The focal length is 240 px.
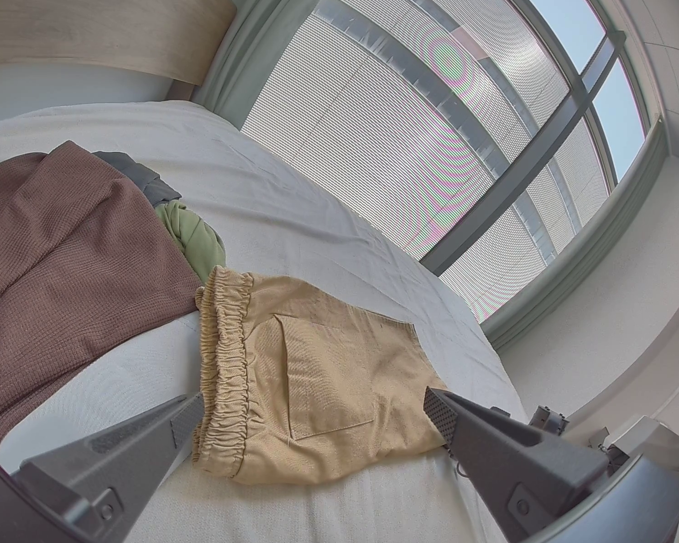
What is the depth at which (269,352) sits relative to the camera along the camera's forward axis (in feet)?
0.652

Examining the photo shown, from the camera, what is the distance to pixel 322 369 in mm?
223

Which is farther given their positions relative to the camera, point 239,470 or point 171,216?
point 171,216

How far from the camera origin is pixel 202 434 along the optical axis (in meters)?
0.119

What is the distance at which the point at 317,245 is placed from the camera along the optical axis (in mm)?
531

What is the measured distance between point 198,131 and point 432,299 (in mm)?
1012

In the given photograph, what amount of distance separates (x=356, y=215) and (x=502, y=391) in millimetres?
962

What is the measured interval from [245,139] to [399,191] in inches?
32.54

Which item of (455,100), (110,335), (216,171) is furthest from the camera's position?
(455,100)

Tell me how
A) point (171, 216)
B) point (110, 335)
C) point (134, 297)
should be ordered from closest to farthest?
point (110, 335) < point (134, 297) < point (171, 216)

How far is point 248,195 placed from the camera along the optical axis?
478 mm

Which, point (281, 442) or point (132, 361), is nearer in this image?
point (132, 361)

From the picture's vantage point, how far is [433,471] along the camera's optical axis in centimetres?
27.4

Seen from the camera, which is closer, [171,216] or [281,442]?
[281,442]

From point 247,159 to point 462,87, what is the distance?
113.6 centimetres

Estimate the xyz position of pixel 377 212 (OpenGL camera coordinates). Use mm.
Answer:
(216, 327, -1308)

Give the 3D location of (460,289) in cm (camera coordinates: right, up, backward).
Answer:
(83.4, -11.9, -155.7)

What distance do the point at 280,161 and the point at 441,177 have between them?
0.871m

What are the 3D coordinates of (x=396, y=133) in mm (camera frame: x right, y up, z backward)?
(297, 687, -1088)

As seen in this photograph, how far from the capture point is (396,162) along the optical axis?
1169mm

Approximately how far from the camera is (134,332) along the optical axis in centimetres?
12.7

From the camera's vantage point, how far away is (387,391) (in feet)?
0.988

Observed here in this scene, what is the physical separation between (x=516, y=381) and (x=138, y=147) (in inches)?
96.88
